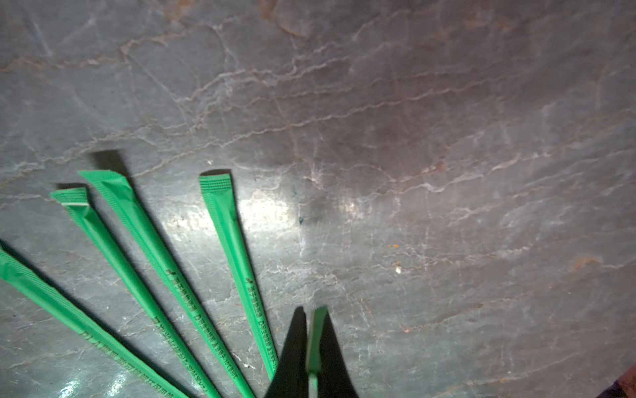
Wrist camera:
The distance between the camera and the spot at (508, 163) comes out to 11 cm.
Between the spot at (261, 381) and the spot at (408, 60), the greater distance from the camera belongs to the spot at (261, 381).
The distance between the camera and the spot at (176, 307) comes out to 14 cm.
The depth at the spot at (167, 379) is 18 cm.
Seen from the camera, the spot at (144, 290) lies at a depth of 13 cm.
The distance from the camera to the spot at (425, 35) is 8 cm.
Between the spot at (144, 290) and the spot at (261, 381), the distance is 13 cm.
